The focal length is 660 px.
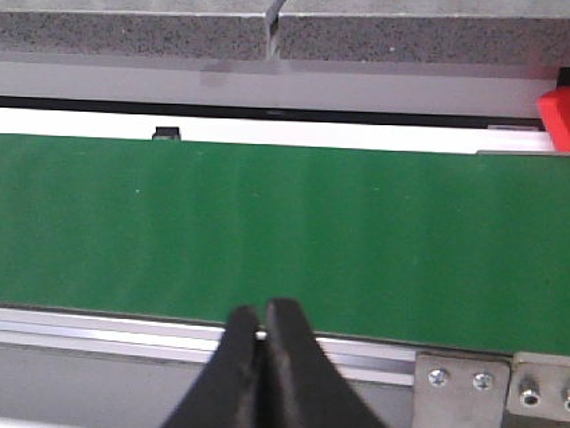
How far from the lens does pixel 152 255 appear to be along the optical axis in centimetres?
30.4

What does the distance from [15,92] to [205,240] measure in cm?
38.7

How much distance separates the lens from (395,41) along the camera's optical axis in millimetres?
505

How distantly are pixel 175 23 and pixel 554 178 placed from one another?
318 millimetres

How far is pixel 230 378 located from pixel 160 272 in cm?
21.0

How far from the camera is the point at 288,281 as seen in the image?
285 mm

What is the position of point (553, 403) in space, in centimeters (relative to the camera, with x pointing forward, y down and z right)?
(25.1, 6.8, 9.7)

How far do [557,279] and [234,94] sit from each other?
0.352 meters

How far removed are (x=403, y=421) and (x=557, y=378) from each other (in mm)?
62

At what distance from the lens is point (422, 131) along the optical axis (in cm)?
54.3

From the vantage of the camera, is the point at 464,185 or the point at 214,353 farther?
the point at 464,185

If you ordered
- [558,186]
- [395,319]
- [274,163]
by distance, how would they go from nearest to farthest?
[395,319] → [558,186] → [274,163]

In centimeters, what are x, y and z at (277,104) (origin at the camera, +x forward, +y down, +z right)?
(56.9, -9.5, -0.6)

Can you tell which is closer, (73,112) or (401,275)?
(401,275)

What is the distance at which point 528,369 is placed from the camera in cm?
24.7

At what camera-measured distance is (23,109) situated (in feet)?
1.989

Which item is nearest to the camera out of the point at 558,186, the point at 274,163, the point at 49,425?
the point at 49,425

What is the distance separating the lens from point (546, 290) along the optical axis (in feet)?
0.911

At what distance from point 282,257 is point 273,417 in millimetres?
203

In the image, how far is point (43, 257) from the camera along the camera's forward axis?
11.97 inches

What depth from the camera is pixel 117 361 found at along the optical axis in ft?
0.927

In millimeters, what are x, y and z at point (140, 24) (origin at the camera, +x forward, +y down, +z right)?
(531, -154, -118)

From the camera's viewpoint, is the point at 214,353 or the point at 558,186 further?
the point at 558,186
